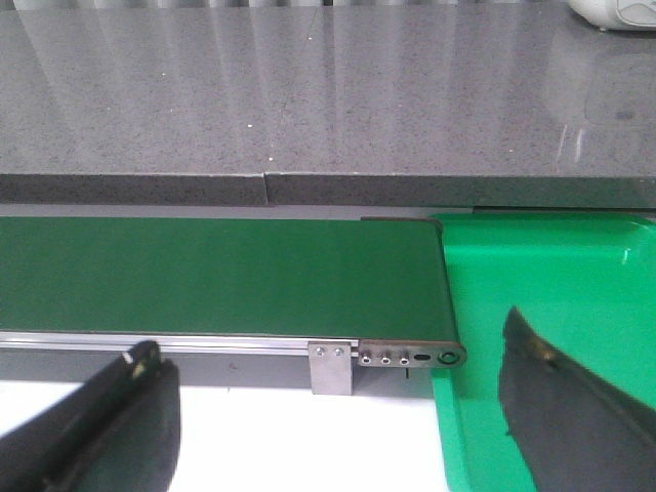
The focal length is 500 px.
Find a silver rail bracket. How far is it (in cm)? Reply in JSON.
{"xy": [331, 367], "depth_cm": 40.2}
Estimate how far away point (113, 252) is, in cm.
47.3
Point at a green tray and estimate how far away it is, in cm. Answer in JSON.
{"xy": [574, 277], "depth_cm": 52.6}
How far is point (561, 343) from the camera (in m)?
0.460
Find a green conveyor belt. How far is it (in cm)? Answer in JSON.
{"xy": [205, 277], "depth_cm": 44.5}
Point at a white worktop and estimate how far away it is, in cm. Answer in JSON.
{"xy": [265, 441], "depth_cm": 39.9}
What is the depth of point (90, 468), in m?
0.080
